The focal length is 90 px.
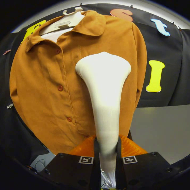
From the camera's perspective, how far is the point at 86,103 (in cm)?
19.4

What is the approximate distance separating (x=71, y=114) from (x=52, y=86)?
89mm

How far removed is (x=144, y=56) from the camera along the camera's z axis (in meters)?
0.17

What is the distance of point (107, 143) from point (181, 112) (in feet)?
1.24

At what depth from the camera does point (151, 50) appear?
49.6cm

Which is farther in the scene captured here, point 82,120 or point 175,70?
point 175,70

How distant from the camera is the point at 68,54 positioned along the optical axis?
0.529ft

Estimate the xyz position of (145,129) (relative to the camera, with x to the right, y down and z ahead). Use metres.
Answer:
(0.149, 0.120, 0.209)

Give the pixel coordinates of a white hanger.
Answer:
(69,19)

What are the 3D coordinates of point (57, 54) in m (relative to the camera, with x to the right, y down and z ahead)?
(-0.086, -0.101, 0.155)

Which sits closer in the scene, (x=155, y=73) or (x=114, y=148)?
(x=114, y=148)

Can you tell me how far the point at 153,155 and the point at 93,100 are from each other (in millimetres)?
107

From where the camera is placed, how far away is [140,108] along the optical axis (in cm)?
31.5

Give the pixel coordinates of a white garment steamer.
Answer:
[104,87]

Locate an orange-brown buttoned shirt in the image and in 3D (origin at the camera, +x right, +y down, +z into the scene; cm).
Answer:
(48,87), at (-11.1, -2.2, 18.4)

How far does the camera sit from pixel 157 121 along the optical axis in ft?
0.74

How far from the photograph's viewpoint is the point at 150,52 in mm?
504

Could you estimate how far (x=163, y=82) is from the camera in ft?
2.01

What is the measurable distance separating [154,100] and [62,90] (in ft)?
2.65

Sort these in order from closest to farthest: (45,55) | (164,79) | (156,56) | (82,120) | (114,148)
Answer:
(114,148) → (45,55) → (82,120) → (156,56) → (164,79)
